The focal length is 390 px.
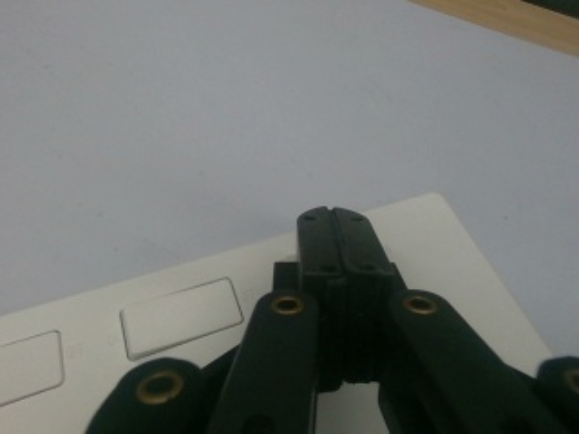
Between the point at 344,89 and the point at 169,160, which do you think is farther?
the point at 344,89

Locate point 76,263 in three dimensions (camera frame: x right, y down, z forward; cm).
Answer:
(-7.2, 1.6, 13.2)

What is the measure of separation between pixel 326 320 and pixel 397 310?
0.01m

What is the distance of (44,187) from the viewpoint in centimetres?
14.6

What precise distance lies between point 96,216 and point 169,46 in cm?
10.6

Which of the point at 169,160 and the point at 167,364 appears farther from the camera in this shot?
the point at 169,160

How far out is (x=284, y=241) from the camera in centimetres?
10.9

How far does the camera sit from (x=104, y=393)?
0.301 ft

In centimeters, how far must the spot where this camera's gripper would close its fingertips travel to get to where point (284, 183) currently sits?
5.4

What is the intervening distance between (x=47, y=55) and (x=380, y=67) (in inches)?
6.60

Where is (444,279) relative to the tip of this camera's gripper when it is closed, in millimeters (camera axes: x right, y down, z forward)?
(39, 13, 8)

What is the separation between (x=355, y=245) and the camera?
0.09 meters

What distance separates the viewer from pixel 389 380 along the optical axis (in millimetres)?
71

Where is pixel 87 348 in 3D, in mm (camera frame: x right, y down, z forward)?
(-50, 33, 96)

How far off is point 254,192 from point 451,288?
0.08m

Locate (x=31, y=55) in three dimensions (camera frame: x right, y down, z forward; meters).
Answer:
(-0.123, -0.077, 0.185)

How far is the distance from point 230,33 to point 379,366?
0.639 feet

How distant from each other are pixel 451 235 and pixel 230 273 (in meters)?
0.07

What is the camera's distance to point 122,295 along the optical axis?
0.10 metres

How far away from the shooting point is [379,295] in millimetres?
76

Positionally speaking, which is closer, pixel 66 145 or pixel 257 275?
pixel 257 275

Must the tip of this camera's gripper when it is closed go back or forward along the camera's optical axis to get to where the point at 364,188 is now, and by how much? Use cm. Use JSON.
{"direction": "forward", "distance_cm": 5.3}

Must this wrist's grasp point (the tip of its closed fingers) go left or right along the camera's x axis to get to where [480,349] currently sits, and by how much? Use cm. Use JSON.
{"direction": "right", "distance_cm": 2.1}

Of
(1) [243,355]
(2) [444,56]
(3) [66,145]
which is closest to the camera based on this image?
(1) [243,355]

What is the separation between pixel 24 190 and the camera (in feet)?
0.47

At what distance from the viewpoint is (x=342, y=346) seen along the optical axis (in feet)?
0.26

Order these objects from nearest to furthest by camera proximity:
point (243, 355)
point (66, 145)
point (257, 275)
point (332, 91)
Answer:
point (243, 355), point (257, 275), point (66, 145), point (332, 91)
